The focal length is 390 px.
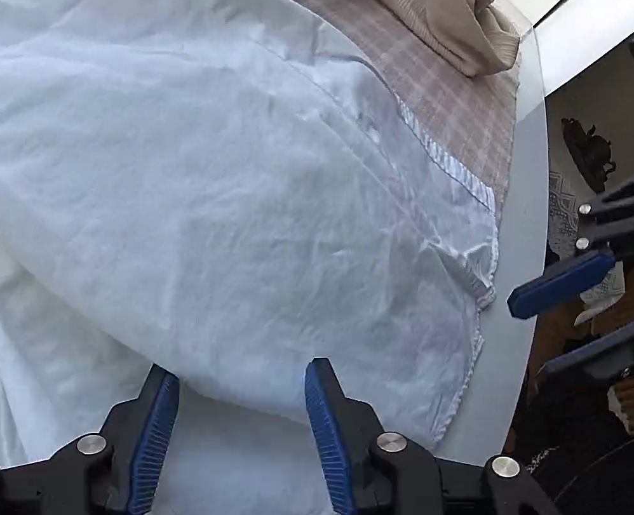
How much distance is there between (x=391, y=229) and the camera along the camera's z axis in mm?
168

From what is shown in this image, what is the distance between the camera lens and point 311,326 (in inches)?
5.40

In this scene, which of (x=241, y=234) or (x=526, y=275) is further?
(x=526, y=275)

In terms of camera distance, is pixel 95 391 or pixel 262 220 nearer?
pixel 95 391

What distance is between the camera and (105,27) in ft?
0.439

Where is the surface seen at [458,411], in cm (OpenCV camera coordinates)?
(8.2, 8.3, 19.4)

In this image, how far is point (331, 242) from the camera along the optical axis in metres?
0.147

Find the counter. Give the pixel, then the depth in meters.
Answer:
(513, 354), 0.240 meters

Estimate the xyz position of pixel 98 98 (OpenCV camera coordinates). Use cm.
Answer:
(-7.6, -5.9, 11.5)

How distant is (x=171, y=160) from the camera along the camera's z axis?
0.123m

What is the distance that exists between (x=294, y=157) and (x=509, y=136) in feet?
1.102

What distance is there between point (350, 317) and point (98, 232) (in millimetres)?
96

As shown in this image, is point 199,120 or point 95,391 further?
point 199,120

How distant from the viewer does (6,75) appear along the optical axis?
4.00 inches

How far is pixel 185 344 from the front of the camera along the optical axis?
0.109 metres

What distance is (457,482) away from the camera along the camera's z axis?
70 mm

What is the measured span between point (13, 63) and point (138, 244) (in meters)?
0.099
